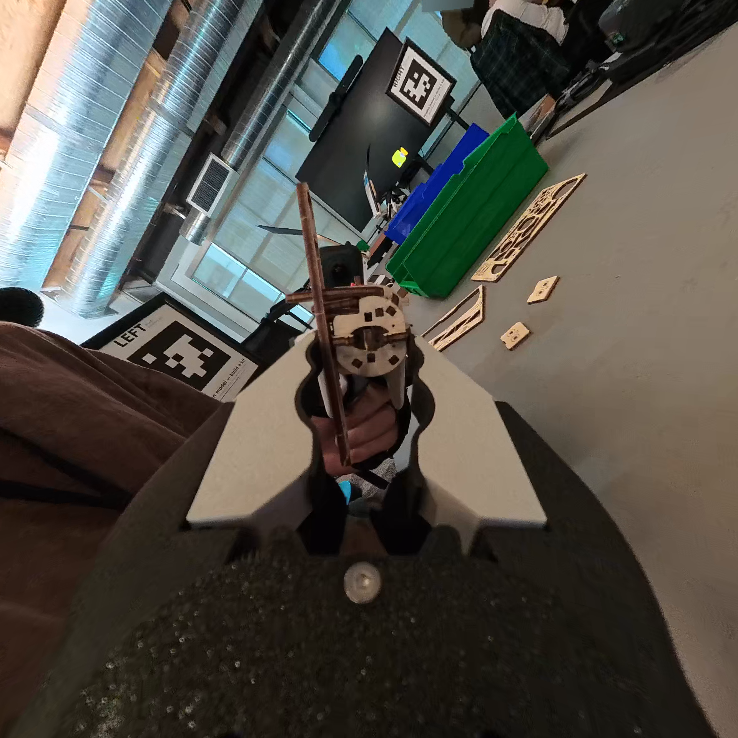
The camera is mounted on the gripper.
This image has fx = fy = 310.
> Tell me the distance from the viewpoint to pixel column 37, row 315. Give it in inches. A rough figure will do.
~59 inches
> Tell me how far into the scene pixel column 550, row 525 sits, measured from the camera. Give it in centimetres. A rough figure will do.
~6 centimetres
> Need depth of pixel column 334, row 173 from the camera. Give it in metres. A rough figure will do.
~3.52 metres
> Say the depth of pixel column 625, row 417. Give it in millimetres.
~178 millimetres
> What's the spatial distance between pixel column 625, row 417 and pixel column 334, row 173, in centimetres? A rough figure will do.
~406 centimetres
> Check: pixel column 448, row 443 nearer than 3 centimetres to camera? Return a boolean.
False
